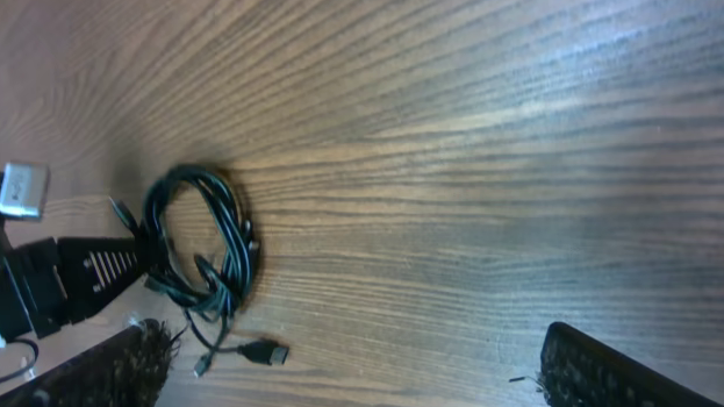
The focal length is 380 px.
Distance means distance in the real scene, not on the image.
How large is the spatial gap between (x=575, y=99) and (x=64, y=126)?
0.506 m

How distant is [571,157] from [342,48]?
13.0 centimetres

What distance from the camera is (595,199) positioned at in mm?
161

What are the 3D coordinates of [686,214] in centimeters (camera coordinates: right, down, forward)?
(12.6, 0.4, 14.6)

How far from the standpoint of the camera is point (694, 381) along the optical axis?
0.158 meters

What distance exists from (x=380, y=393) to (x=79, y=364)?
0.224m

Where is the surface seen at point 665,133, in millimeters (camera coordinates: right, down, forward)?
(116, -27, 143)

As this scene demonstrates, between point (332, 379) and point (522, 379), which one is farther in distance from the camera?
point (332, 379)

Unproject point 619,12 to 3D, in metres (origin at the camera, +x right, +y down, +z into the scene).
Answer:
(0.098, -0.073, 0.142)

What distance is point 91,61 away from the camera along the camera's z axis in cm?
35.8

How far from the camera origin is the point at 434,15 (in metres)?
0.179

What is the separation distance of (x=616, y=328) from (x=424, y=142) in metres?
0.123

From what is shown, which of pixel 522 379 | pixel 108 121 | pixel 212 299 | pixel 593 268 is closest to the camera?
pixel 593 268

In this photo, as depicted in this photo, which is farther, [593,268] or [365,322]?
[365,322]

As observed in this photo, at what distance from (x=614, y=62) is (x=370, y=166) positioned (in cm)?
12.3

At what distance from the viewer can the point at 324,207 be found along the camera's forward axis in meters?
0.244

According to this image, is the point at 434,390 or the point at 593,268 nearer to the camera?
the point at 593,268

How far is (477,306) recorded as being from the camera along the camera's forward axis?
203mm

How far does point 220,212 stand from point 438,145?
18.1 cm

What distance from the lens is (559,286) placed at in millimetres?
177

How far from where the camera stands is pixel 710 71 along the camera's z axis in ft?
0.435

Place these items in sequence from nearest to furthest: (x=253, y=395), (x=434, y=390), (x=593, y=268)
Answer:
(x=593, y=268), (x=434, y=390), (x=253, y=395)

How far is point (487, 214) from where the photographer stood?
0.616 feet
